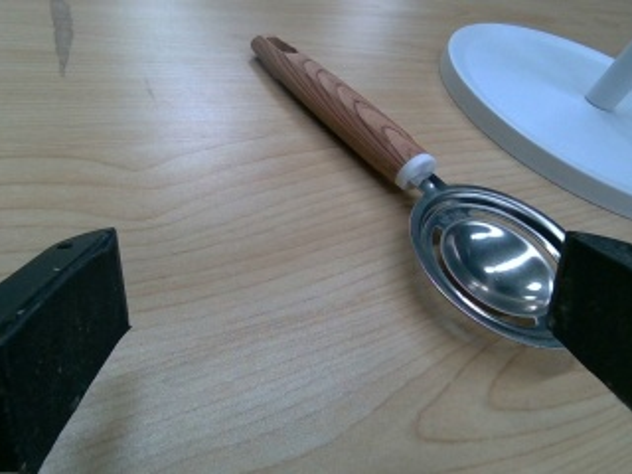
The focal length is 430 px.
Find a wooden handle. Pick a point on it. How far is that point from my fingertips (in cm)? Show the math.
Where the fingertips would meet: pixel (330, 244), depth ≈ 11.2 cm
Wooden handle: pixel (348, 113), depth ≈ 18.7 cm
Forward = object depth - fingertip depth = 18.7 - 11.2 = 7.5 cm
Right of the fingertips ≈ 1.5 cm
Down from the fingertips ≈ -5.6 cm
Total distance = √(forward² + right² + down²) = √(7.5² + 1.5² + (-5.6)²) = 9.5 cm
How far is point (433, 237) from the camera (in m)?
0.152
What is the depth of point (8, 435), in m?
0.056
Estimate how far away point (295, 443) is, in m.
0.109
